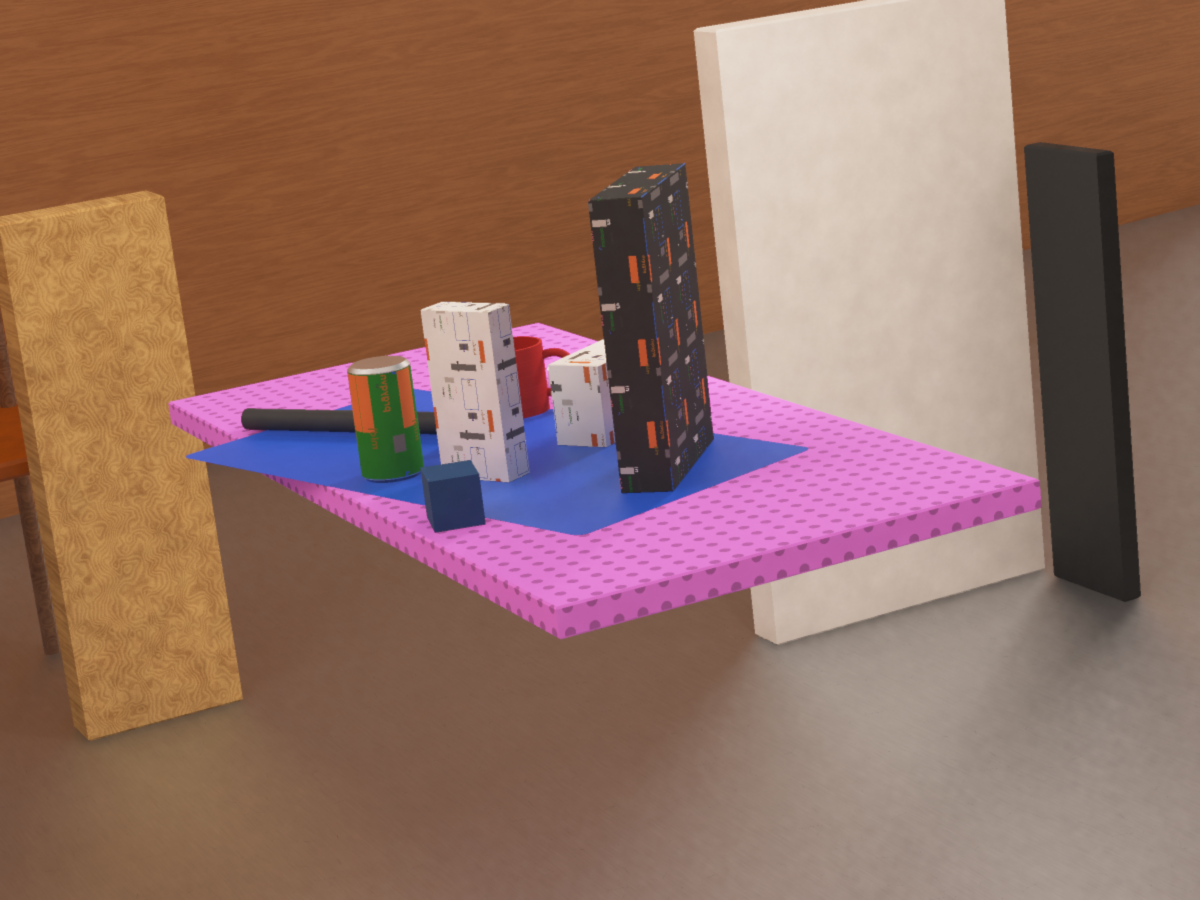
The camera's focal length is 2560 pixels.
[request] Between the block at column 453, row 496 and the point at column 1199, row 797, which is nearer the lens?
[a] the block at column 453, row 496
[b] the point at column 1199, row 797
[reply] [a] the block at column 453, row 496
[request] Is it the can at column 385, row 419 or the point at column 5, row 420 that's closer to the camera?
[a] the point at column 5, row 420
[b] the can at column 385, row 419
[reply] [b] the can at column 385, row 419
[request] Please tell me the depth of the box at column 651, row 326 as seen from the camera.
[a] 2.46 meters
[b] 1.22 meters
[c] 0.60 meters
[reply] [a] 2.46 meters
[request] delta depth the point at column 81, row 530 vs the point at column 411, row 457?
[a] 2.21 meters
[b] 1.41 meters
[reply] [b] 1.41 meters
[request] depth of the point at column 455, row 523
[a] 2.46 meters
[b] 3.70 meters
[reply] [a] 2.46 meters
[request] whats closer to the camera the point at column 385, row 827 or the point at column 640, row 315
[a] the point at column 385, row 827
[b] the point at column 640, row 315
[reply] [b] the point at column 640, row 315
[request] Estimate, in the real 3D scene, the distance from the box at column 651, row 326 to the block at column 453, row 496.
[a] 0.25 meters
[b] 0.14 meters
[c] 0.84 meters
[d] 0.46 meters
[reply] [a] 0.25 meters
